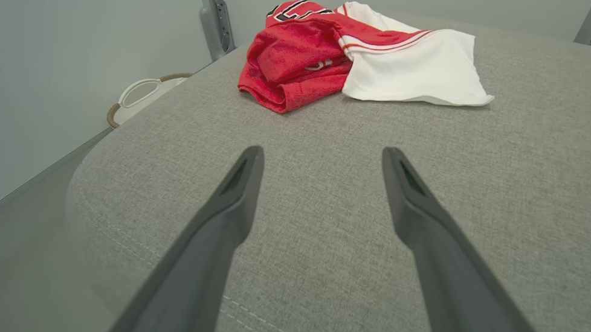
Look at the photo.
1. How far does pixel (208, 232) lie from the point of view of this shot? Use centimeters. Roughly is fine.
7 centimeters
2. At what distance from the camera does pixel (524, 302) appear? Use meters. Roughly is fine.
0.15 meters
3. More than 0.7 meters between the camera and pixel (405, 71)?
No
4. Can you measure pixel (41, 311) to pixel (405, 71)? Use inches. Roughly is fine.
23 inches
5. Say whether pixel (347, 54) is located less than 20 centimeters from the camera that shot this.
No
